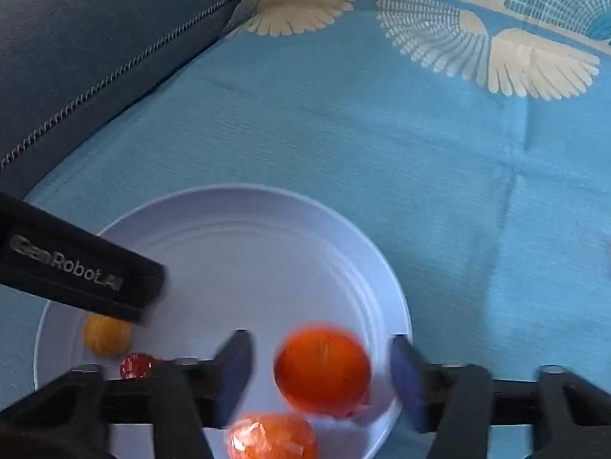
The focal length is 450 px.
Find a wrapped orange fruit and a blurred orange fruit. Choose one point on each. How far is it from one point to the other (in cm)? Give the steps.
Wrapped orange fruit: at (273, 438), depth ≈ 16.9 cm
Blurred orange fruit: at (323, 370), depth ≈ 17.5 cm
Offset in the image plane ≈ 3.5 cm
Depth offset = 17.5 − 16.9 = 0.6 cm
Straight-line distance = √(offset in the image plane² + depth offset²) = √(3.5² + 0.6²) = 3.6 cm
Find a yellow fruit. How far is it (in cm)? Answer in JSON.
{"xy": [108, 335], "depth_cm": 20.8}
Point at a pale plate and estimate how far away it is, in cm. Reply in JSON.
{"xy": [266, 244], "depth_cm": 25.8}
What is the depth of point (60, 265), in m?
0.11
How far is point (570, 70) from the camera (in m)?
0.40
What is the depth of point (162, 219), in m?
0.26
